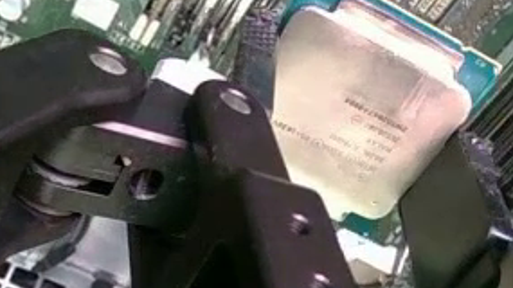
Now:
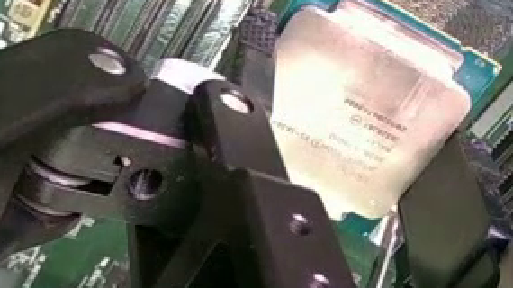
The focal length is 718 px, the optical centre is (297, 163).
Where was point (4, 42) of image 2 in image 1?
out of view
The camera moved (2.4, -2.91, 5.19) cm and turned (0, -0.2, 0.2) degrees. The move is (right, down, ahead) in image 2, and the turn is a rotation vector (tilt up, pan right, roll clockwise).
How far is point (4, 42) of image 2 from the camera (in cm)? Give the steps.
In image 1: out of view, so can't triangulate
Depth by eye ≈ 18.8 cm
